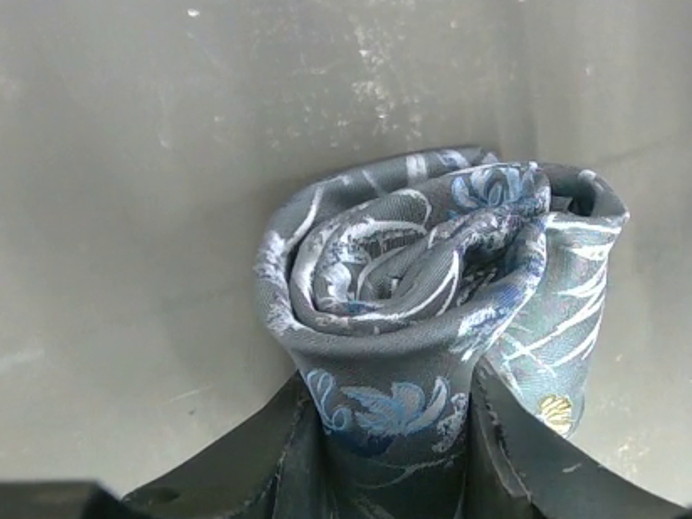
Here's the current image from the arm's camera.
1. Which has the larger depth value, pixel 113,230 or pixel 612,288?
pixel 612,288
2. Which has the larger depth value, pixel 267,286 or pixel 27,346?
pixel 27,346
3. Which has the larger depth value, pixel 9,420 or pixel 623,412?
pixel 623,412
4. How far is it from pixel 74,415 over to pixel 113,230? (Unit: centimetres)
4.5
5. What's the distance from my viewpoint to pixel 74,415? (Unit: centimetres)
15.2
